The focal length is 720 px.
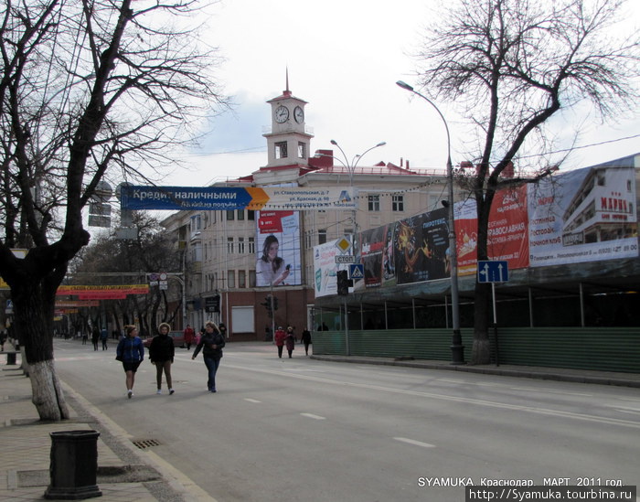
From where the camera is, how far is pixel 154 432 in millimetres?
11922

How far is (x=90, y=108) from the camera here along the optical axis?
12672 mm

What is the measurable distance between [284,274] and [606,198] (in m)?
47.7

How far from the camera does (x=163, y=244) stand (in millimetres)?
76125

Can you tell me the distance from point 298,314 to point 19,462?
6093 centimetres

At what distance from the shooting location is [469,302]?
1186 inches

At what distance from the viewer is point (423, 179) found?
66.2 m

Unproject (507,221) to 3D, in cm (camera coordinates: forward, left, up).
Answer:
(2567, -673, 105)

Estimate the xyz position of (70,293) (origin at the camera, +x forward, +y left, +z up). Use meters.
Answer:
(63.25, 22.00, -3.71)

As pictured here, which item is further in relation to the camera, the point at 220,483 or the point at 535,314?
the point at 535,314

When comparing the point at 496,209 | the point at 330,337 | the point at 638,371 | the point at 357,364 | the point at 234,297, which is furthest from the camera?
the point at 234,297

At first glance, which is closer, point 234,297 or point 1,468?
point 1,468

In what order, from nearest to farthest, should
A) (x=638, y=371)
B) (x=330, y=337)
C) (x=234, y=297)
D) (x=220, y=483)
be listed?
(x=220, y=483) → (x=638, y=371) → (x=330, y=337) → (x=234, y=297)

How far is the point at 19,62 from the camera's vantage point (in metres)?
12.5

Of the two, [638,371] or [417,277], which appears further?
[417,277]

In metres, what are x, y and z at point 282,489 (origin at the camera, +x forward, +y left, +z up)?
(7.32, 0.38, -2.44)

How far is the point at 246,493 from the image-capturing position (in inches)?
288

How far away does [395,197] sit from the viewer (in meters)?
67.3

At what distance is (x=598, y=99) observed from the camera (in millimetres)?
22312

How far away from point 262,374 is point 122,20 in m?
14.3

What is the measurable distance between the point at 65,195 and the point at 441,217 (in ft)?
55.7

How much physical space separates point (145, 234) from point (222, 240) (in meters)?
7.66

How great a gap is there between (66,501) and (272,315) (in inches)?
2125
